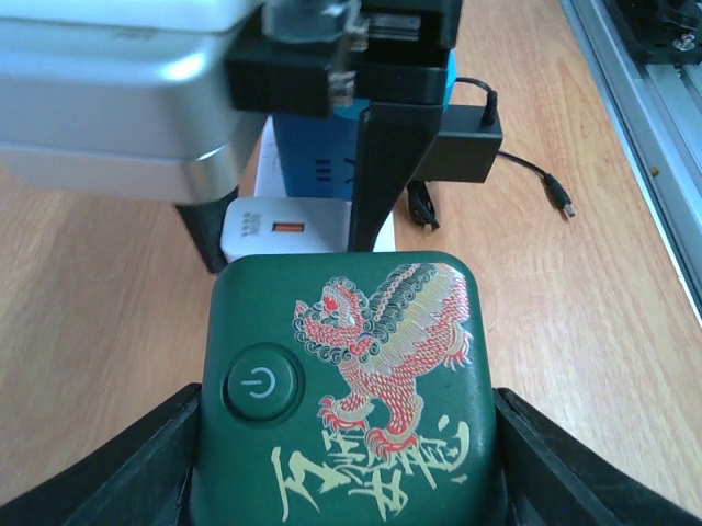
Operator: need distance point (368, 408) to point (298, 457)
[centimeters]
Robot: About 1.5 centimeters
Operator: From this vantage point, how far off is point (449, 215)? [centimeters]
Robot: About 27.1 centimeters
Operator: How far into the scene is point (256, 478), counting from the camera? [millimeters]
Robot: About 75 millimeters
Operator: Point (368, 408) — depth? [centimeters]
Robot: About 7.8 centimeters
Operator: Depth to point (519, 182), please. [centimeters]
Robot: About 28.5 centimeters
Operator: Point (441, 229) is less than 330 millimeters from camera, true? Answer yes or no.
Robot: Yes
